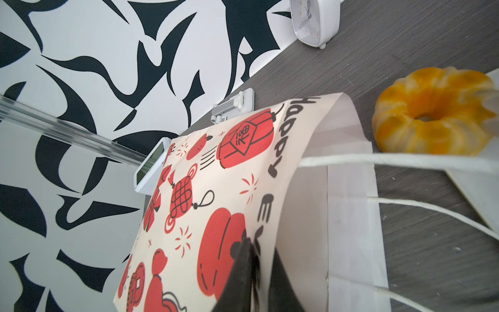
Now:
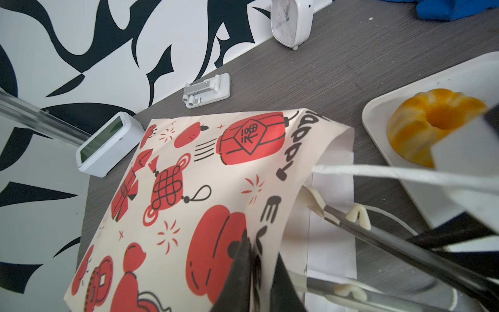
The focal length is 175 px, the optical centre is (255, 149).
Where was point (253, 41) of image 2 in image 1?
[277, 48]
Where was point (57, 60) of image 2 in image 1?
[116, 101]
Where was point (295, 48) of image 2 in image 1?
[322, 46]
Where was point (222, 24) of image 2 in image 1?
[243, 39]
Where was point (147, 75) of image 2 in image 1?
[183, 100]
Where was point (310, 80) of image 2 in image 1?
[342, 81]
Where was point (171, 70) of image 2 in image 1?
[203, 92]
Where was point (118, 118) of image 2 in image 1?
[162, 141]
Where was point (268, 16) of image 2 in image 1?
[290, 18]
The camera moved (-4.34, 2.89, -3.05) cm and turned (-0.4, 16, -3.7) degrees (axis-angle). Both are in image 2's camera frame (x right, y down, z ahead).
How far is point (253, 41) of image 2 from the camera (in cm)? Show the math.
Match in image 1: (277, 48)
Lens distortion: small, but non-square pixels can throw off triangulation
Estimated depth ≈ 45.8 cm
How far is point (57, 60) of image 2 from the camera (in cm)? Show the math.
Match in image 1: (116, 101)
Lens distortion: small, but non-square pixels can throw off triangulation
Estimated depth ≈ 35.6 cm
